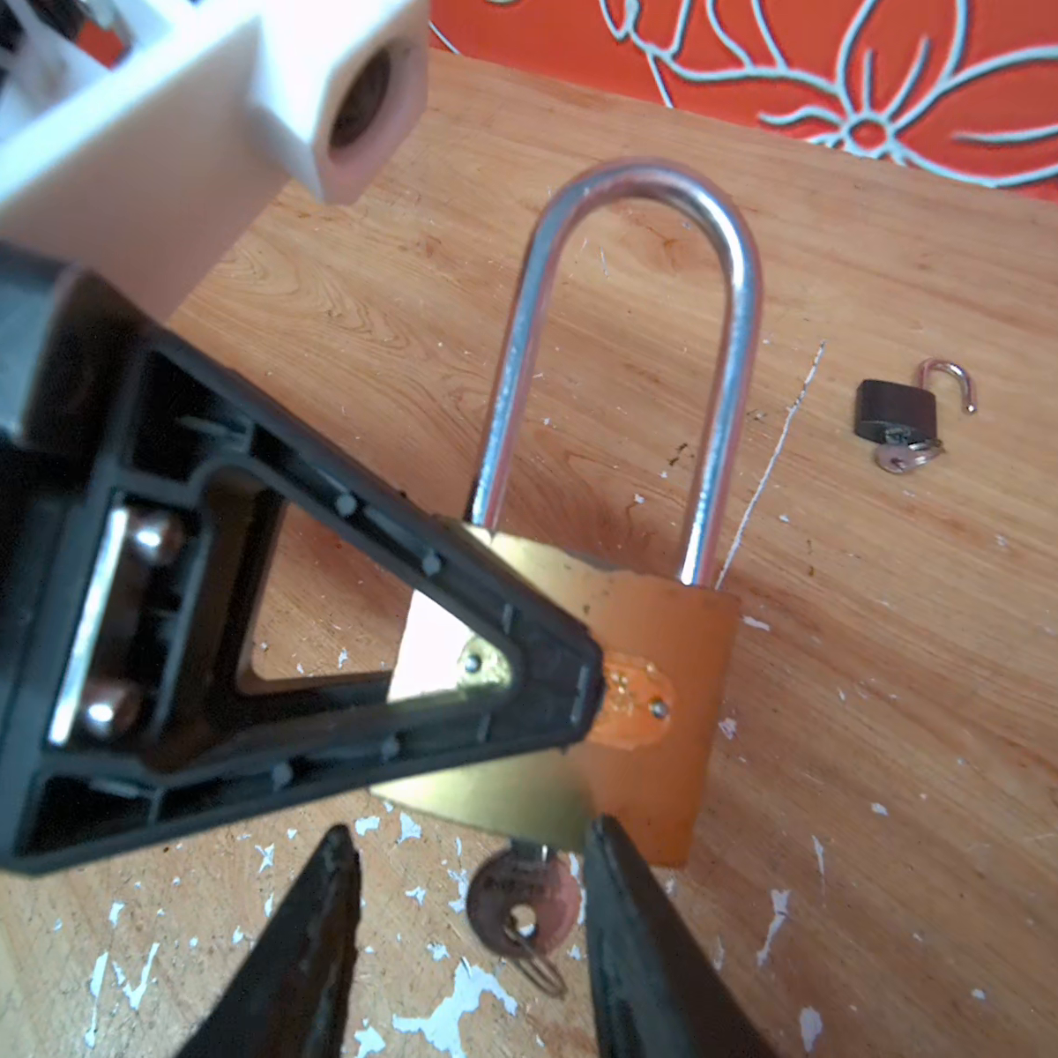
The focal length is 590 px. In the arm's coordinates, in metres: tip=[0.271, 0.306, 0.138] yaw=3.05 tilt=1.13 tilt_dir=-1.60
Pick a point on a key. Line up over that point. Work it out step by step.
Key: at (524, 902)
Going straight down, the gripper lands at: (464, 849)
Error right in the picture ≈ 0.009 m
Error up in the picture ≈ -0.005 m
Picture right, in the arm's axes = (cos(yaw), sin(yaw)) = (cos(3.05), sin(3.05)) = (-0.996, 0.091)
Picture up, in the arm's axes = (-sin(yaw), cos(yaw)) = (-0.091, -0.996)
Move = error right × picture right + error up × picture up = 0.009 × (-0.996, 0.091) + (-0.005) × (-0.091, -0.996) = (-0.009, 0.006) m
Goal = tip + move = (0.271, 0.306) + (-0.009, 0.006) = (0.262, 0.312) m
Length of the move = √((-0.009)² + 0.006²) = 0.011 m
Already lined up (within 0.02 m)? 0.011 < 0.02, so yes
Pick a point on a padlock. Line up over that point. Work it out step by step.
Padlock: at (662, 697)
Going straight down, the gripper lands at: (464, 849)
Error right in the picture ≈ 0.034 m
Error up in the picture ≈ 0.019 m
Picture right, in the arm's axes = (cos(yaw), sin(yaw)) = (cos(3.05), sin(3.05)) = (-0.996, 0.091)
Picture up, in the arm's axes = (-sin(yaw), cos(yaw)) = (-0.091, -0.996)
Move = error right × picture right + error up × picture up = 0.034 × (-0.996, 0.091) + 0.019 × (-0.091, -0.996) = (-0.036, -0.016) m
Goal = tip + move = (0.271, 0.306) + (-0.036, -0.016) = (0.235, 0.290) m
Length of the move = √((-0.036)² + (-0.016)²) = 0.039 m
Already lined up (within 0.02 m)? 0.039 ≥ 0.02, so no
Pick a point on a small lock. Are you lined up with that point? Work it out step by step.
Small lock: at (896, 413)
Going straight down, the gripper lands at: (464, 849)
Error right in the picture ≈ 0.189 m
Error up in the picture ≈ 0.183 m
Picture right, in the arm's axes = (cos(yaw), sin(yaw)) = (cos(3.05), sin(3.05)) = (-0.996, 0.091)
Picture up, in the arm's axes = (-sin(yaw), cos(yaw)) = (-0.091, -0.996)
Move = error right × picture right + error up × picture up = 0.189 × (-0.996, 0.091) + 0.183 × (-0.091, -0.996) = (-0.205, -0.165) m
Goal = tip + move = (0.271, 0.306) + (-0.205, -0.165) = (0.066, 0.141) m
Length of the move = √((-0.205)² + (-0.165)²) = 0.263 m
Lined up (within 0.02 m)? 0.263 ≥ 0.02, so no
